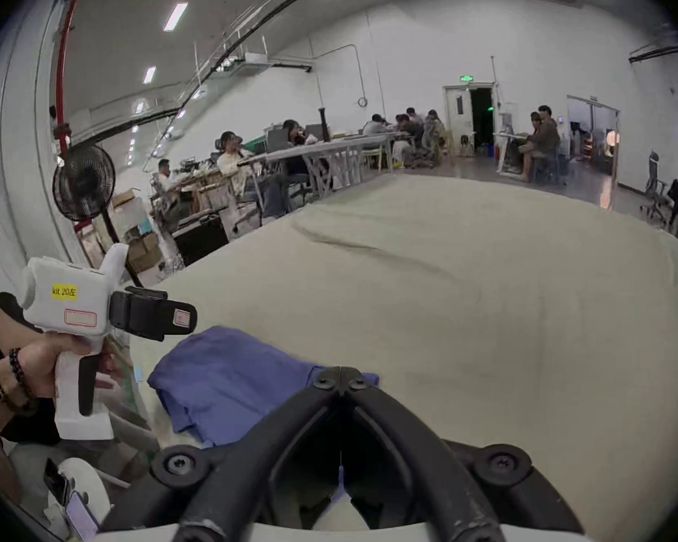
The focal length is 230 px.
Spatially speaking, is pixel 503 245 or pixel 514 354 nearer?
pixel 514 354

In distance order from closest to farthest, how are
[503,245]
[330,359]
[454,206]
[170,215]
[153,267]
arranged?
[330,359] → [503,245] → [454,206] → [153,267] → [170,215]

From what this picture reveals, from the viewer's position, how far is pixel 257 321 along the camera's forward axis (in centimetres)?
38.5

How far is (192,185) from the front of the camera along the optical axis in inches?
129.98

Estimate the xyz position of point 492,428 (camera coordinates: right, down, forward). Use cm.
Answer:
(16.2, 16.7, 17.2)

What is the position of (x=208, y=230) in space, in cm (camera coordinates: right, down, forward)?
(-92.7, -28.1, 146.7)

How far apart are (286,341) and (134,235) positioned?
285.6 centimetres

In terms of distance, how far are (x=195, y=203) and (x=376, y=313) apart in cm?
405.5

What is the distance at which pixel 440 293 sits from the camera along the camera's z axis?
374mm

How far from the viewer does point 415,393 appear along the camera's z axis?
23.5cm

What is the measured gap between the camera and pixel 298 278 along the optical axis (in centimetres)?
48.3

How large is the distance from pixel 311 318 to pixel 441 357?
0.208 metres

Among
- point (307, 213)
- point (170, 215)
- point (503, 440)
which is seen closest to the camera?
point (503, 440)

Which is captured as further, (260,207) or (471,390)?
(260,207)

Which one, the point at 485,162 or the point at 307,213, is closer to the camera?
the point at 307,213

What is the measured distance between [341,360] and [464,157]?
6.698 m

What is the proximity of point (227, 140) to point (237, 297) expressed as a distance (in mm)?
2395

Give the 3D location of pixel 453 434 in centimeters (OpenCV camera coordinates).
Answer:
(11.7, 16.9, 18.2)

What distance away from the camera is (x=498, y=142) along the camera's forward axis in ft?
14.503

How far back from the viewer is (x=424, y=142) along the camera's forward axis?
12.489 feet

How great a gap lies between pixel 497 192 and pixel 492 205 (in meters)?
0.211

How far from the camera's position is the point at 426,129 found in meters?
3.653

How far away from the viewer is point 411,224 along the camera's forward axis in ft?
2.067
